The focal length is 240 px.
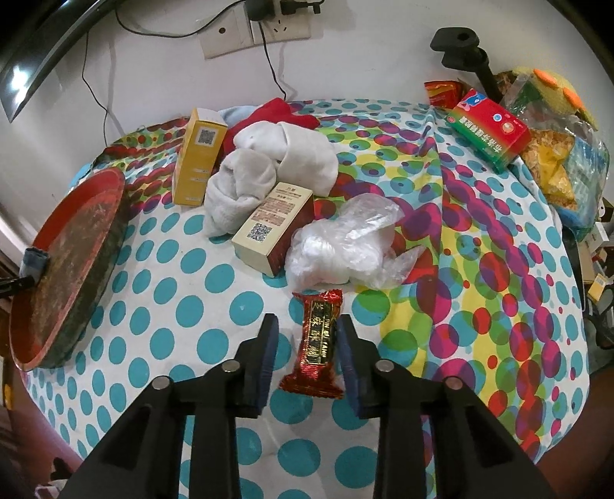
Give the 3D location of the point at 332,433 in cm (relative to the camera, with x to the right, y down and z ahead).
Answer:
(1.5, 9.5, 10.4)

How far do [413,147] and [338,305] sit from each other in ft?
0.699

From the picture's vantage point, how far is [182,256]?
185 mm

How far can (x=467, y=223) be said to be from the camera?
16.8cm

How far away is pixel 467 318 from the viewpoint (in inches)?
5.07

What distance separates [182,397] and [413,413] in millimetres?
75

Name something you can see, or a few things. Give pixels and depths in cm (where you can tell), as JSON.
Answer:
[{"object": "beige box", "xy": [273, 227], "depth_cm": 15.1}, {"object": "red snack wrapper", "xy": [317, 346], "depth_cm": 11.9}, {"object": "tilted disc", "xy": [61, 276]}, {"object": "crumpled clear plastic bag", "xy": [345, 246]}, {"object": "polka-dot tablecloth", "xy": [161, 292], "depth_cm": 16.8}, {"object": "red cloth", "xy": [276, 109], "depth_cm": 20.4}]

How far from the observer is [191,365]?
0.134 metres

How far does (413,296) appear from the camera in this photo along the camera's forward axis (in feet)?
0.439

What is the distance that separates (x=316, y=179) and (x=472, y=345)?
16.9 centimetres

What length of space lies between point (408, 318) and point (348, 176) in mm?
143

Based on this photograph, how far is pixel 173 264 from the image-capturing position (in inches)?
7.13

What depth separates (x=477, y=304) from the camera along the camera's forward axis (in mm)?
132

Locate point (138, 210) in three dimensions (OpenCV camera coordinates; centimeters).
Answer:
(-20.7, -6.2, 23.4)

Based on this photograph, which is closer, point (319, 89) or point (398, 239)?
point (398, 239)

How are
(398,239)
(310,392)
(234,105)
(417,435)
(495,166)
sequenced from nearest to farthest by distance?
(417,435), (310,392), (398,239), (495,166), (234,105)

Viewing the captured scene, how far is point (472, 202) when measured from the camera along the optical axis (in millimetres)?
181

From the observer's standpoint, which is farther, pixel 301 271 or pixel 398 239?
pixel 398 239
